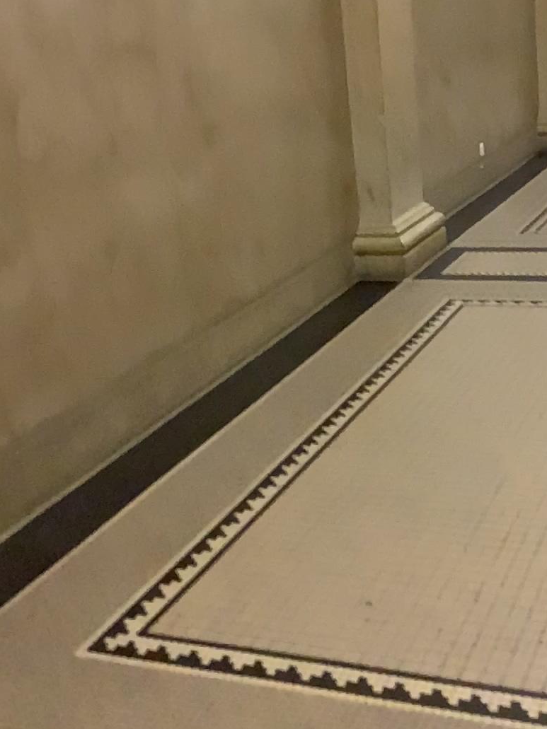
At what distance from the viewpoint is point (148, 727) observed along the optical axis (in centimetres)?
231

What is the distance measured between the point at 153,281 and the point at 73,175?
1.89ft

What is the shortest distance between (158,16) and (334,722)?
2.51 m

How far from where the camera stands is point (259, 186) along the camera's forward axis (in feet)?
15.1

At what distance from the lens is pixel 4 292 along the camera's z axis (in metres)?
3.21

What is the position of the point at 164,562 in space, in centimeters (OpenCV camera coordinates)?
(-28, 51, 299)

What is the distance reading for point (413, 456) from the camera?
346 cm

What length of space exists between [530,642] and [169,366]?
195 centimetres

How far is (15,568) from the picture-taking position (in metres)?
3.05

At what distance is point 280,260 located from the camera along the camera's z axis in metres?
4.83

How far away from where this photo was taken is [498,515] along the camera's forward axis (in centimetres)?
302

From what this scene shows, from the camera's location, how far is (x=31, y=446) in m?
3.36

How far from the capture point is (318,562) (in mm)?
2884

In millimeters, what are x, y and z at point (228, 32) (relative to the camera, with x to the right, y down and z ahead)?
(-178, -1281, 4287)

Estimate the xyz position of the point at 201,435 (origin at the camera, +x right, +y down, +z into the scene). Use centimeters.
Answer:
(-24, 24, 387)
